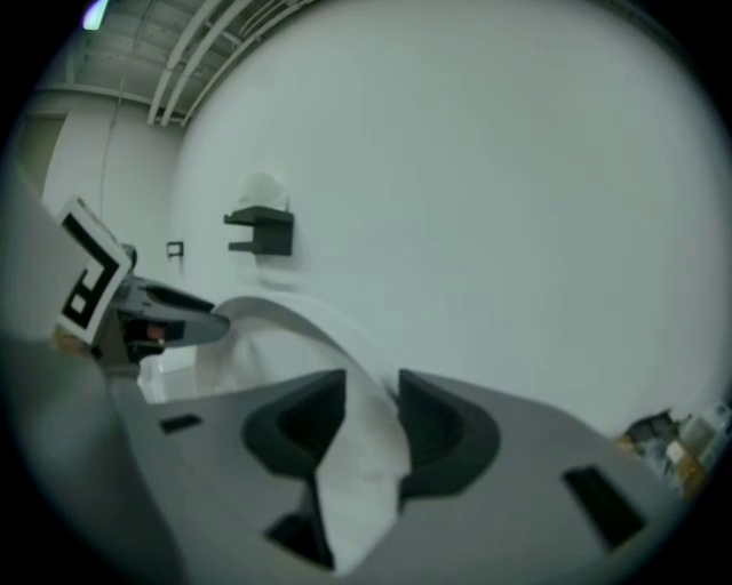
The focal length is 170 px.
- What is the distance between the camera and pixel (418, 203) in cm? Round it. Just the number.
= 26
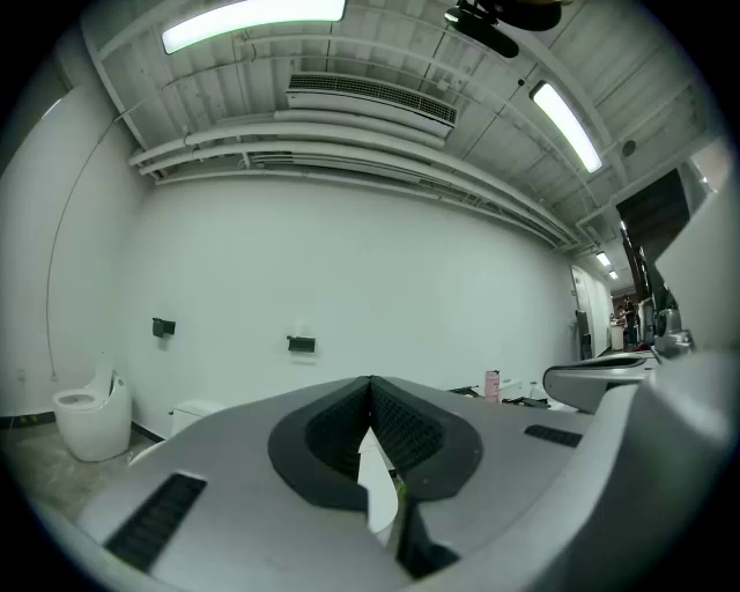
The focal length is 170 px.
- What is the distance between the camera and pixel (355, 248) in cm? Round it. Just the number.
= 137
